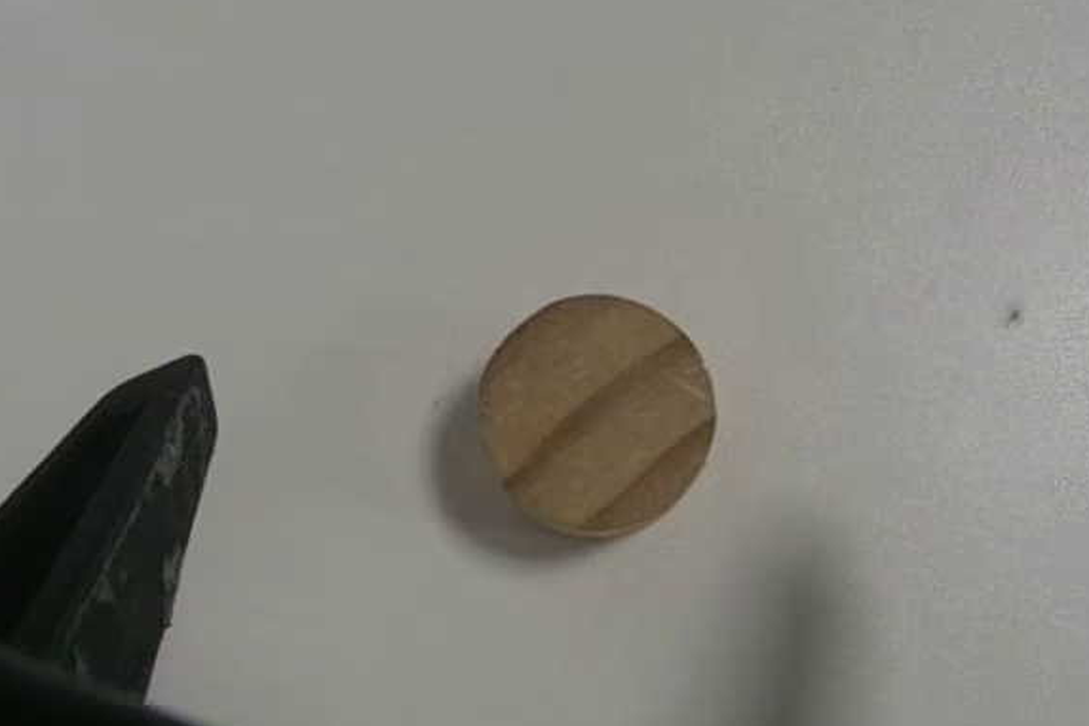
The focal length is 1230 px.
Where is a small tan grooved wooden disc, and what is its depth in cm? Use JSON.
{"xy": [597, 384], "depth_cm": 16.2}
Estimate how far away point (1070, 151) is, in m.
0.187
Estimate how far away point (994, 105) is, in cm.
18.9
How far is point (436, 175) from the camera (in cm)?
19.2
